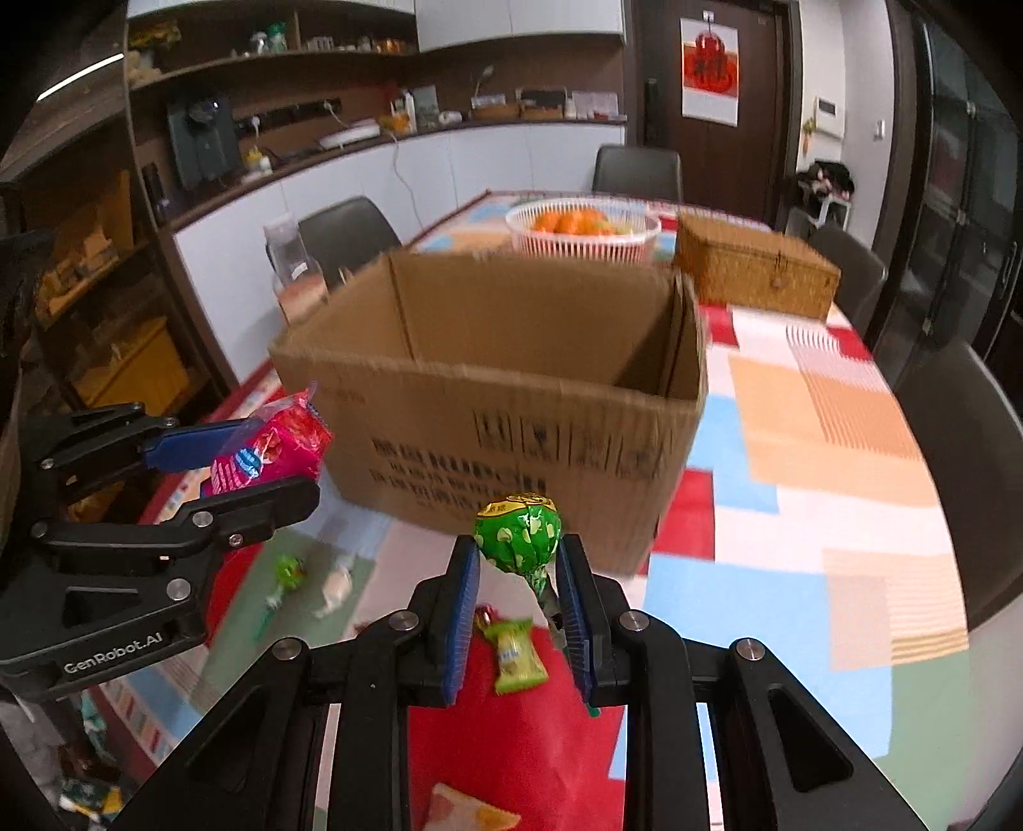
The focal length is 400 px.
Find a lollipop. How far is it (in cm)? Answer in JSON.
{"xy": [516, 529], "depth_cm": 10.6}
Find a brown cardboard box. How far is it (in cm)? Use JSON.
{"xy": [470, 382], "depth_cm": 15.7}
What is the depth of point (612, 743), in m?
0.171
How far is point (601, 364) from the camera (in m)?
0.296
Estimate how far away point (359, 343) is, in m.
0.275
